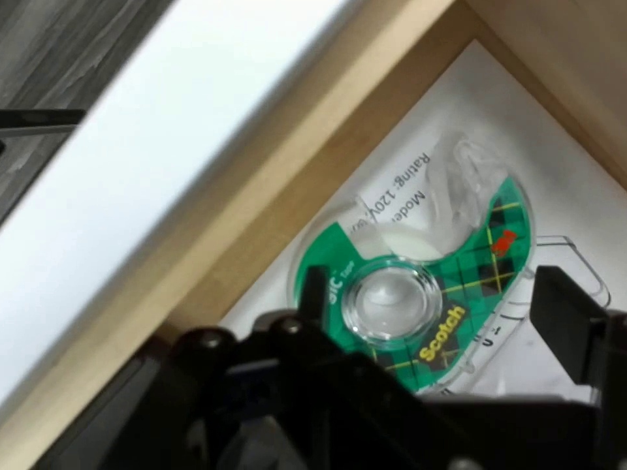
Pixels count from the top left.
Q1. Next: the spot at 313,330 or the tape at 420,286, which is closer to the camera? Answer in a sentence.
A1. Of the spot at 313,330 and the tape at 420,286, the lower depth value goes to the spot at 313,330.

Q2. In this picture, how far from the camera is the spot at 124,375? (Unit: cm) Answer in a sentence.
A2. The camera sees the spot at 124,375 at a depth of 18.8 cm.

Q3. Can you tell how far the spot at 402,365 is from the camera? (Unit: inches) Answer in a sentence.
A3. The spot at 402,365 lies at roughly 7.1 in from the camera.

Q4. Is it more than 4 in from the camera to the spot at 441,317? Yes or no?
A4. yes

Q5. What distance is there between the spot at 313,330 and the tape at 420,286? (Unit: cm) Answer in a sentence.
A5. The tape at 420,286 lies at a distance from the spot at 313,330 of about 7.3 cm.

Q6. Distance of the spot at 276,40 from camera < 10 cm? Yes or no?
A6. yes

